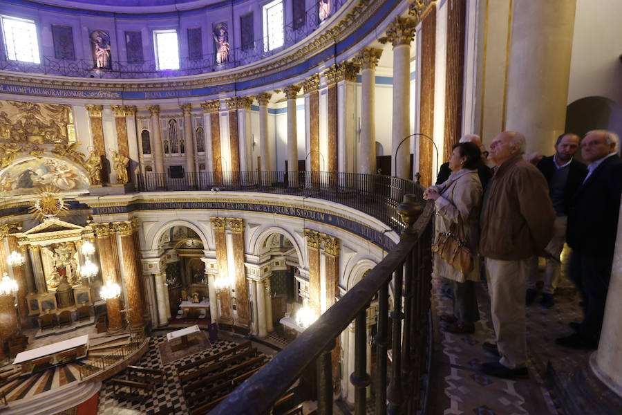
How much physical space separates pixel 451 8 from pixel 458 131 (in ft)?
7.16

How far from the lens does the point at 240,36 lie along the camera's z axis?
15789 mm

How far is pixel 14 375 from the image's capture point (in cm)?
1238

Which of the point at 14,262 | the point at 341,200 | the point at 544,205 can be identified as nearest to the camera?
the point at 544,205

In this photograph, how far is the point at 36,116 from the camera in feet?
51.2

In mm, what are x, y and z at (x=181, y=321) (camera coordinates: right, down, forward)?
(-6898, 6052, 17141)

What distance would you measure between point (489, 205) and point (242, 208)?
43.0ft

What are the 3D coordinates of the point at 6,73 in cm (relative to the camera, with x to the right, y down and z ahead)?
(-1373, -603, 1452)

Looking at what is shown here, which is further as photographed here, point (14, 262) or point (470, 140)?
point (14, 262)

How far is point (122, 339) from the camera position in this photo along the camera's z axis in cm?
1491

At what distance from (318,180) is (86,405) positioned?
37.7 ft

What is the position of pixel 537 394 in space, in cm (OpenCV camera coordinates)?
(166, 137, 237)

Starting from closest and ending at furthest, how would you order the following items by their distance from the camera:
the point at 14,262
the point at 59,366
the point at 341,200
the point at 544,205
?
the point at 544,205
the point at 341,200
the point at 59,366
the point at 14,262

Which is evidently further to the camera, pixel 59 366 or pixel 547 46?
pixel 59 366

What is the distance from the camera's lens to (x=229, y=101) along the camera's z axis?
16.4 metres

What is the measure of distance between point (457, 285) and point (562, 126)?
2594 millimetres

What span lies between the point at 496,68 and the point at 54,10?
2013 centimetres

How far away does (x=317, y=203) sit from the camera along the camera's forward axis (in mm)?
10648

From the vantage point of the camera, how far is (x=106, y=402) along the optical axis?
1136 cm

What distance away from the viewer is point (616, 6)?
532 cm

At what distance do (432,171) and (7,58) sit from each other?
63.5 ft

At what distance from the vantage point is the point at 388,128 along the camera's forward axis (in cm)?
1553

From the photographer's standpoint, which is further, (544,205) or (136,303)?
(136,303)
